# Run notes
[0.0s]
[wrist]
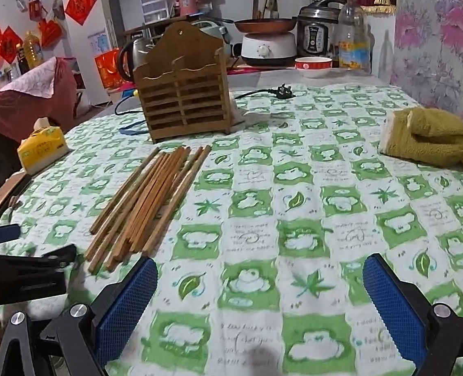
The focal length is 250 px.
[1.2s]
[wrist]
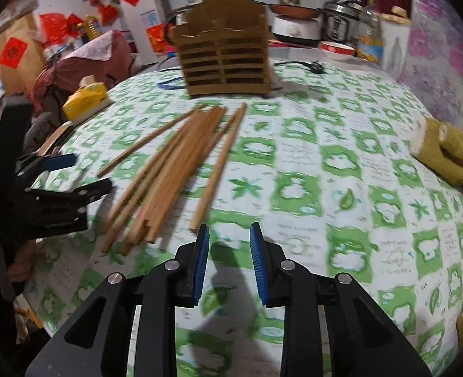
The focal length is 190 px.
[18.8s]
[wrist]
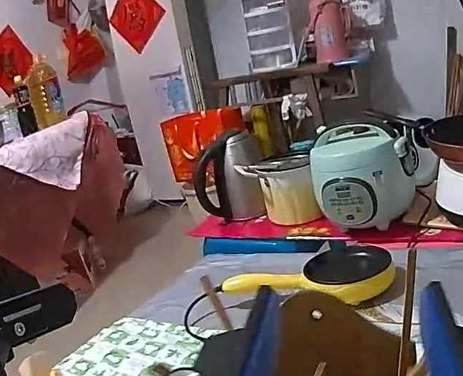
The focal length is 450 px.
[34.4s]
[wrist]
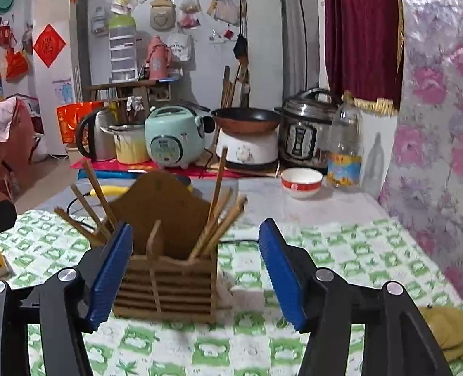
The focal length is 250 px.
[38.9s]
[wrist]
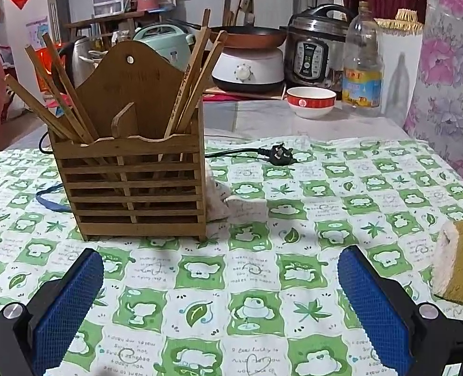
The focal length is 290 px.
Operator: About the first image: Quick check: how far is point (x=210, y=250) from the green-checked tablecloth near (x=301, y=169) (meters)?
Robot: 0.144 meters.
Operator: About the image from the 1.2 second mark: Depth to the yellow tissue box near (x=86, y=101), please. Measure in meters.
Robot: 0.310 meters.
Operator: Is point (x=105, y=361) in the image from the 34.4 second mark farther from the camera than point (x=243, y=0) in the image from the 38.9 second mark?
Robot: No.
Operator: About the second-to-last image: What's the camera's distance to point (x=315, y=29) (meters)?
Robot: 1.902 meters.
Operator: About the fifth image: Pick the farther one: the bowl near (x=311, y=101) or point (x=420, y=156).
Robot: The bowl near (x=311, y=101).
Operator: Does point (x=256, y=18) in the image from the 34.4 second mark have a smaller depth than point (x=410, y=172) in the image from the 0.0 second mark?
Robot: No.
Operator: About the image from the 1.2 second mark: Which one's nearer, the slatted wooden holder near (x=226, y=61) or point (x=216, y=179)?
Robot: Point (x=216, y=179).
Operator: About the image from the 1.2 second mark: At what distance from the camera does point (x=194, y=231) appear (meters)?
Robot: 0.138 meters.
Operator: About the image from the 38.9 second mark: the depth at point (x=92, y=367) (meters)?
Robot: 0.164 meters.
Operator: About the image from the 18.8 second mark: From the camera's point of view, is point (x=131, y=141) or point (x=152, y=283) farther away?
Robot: Point (x=131, y=141).
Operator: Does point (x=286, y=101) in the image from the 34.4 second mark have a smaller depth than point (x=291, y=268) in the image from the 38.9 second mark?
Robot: No.
